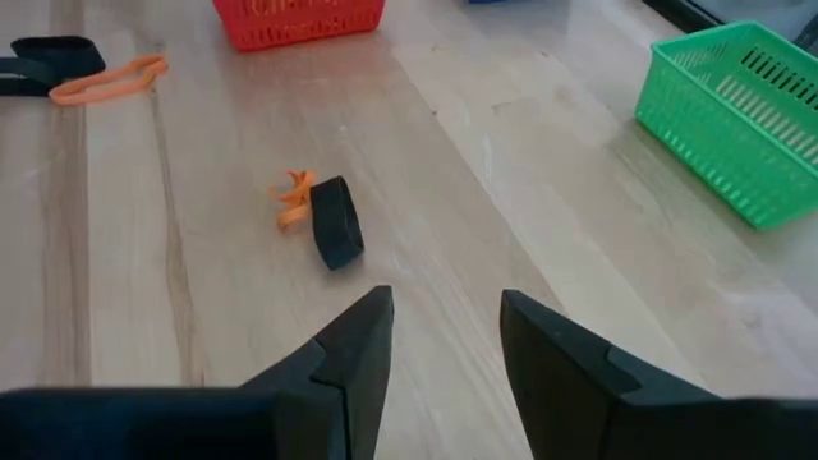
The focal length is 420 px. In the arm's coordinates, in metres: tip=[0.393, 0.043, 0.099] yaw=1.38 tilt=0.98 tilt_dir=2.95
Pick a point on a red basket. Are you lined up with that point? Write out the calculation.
Red basket: pixel (265, 23)
Spot straight below the gripper: (431, 402)
Gap right in the image ≈ -0.130 m
Gap up in the image ≈ 0.275 m
Image right, in the arm's axes = (cos(yaw), sin(yaw)) = (cos(1.38), sin(1.38)) = (0.190, 0.982)
Image up, in the arm's axes = (-sin(yaw), cos(yaw)) = (-0.982, 0.190)
Move = gap right · image right + gap up · image up = -0.130 · (0.190, 0.982) + 0.275 · (-0.982, 0.190) = (-0.295, -0.075) m
Goal = tip + move = (0.393, 0.043) + (-0.295, -0.075) = (0.098, -0.032) m
Length of the move = √((-0.295)² + (-0.075)²) = 0.304 m
Lined up (within 0.02 m)? 0.304 ≥ 0.02, so no
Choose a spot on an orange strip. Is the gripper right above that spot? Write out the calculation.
Orange strip: pixel (67, 95)
Spot straight below the gripper: (431, 402)
Gap right in the image ≈ -0.260 m
Gap up in the image ≈ 0.201 m
Image right, in the arm's axes = (cos(yaw), sin(yaw)) = (cos(1.38), sin(1.38)) = (0.190, 0.982)
Image up, in the arm's axes = (-sin(yaw), cos(yaw)) = (-0.982, 0.190)
Move = gap right · image right + gap up · image up = -0.260 · (0.190, 0.982) + 0.201 · (-0.982, 0.190) = (-0.247, -0.217) m
Goal = tip + move = (0.393, 0.043) + (-0.247, -0.217) = (0.146, -0.174) m
Length of the move = √((-0.247)² + (-0.217)²) = 0.329 m
Lined up (within 0.02 m)? 0.329 ≥ 0.02, so no
